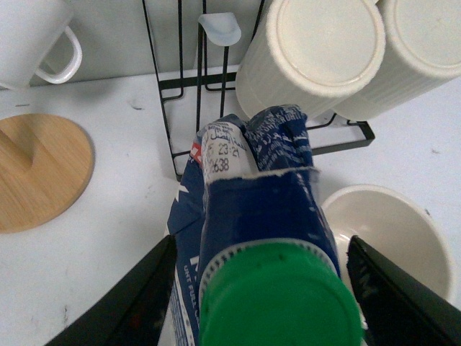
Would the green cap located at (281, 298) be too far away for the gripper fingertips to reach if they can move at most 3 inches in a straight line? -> Nope
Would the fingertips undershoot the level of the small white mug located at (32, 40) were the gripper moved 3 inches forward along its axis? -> Yep
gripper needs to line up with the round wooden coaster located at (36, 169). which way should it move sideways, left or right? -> left
